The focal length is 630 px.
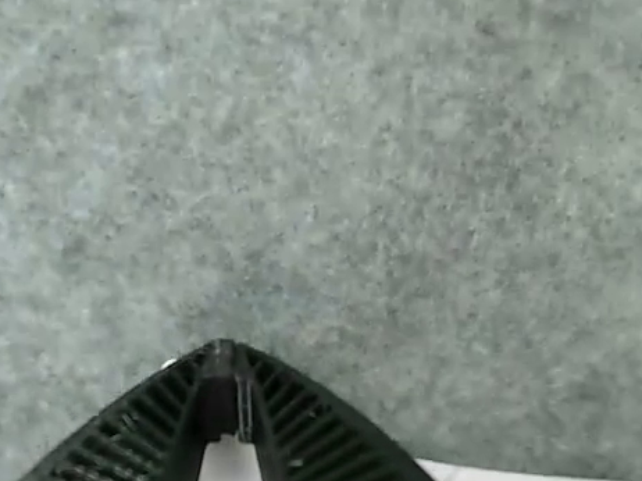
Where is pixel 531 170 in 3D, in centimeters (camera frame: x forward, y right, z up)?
(13.2, 4.2, 1.4)

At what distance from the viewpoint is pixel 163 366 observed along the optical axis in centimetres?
11.8

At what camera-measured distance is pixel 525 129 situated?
0.432ft

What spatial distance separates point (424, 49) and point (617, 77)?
40 mm

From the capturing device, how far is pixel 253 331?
0.400 feet

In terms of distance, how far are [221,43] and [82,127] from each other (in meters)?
0.031

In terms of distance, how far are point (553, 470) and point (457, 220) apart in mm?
55

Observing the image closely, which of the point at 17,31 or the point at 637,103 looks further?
the point at 637,103

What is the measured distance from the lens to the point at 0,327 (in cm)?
11.3

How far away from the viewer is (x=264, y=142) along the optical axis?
122mm

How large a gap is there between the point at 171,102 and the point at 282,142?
0.023 m

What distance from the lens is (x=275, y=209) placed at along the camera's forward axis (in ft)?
0.403

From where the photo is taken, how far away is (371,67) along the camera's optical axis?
0.126 metres

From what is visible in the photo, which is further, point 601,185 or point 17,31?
point 601,185

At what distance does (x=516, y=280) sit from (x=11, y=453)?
0.103 metres

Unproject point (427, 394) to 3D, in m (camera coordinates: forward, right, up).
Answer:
(0.128, 0.021, -0.031)

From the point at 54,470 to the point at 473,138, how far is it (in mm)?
96

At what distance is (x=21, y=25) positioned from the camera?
11.4 cm

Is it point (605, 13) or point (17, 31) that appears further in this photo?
point (605, 13)

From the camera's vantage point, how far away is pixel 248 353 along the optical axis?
11.7 centimetres

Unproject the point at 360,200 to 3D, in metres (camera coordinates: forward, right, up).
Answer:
(0.126, 0.008, 0.008)
